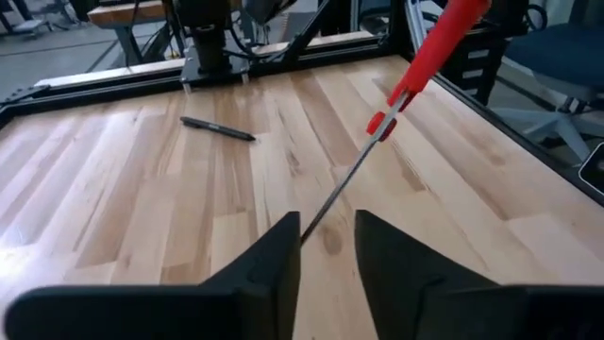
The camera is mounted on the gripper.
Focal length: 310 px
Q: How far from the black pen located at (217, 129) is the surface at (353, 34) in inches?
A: Somewhere around 15.9in.
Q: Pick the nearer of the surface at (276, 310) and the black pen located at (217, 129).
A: Closer: the surface at (276, 310)
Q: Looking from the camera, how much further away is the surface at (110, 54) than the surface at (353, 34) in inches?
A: 109.1in farther.
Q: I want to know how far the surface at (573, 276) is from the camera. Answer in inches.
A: Maybe 9.3in.
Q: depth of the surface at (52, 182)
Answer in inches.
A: The depth is 15.3in.
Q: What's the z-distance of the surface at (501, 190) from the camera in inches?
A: Depth: 12.2in.
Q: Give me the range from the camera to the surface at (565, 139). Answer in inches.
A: Close to 58.7in.
